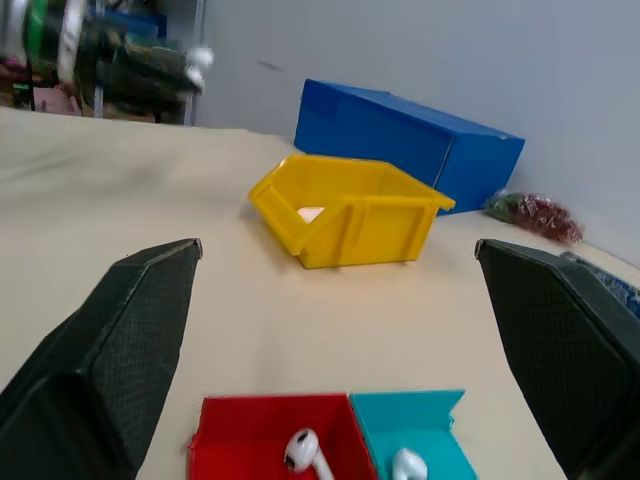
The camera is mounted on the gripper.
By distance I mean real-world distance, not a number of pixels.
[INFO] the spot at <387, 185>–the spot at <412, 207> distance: 0.111 metres.
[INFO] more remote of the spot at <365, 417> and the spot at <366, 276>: The spot at <366, 276>.
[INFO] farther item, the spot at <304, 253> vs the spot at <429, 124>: The spot at <429, 124>.
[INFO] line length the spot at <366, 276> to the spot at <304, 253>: 0.068 metres.
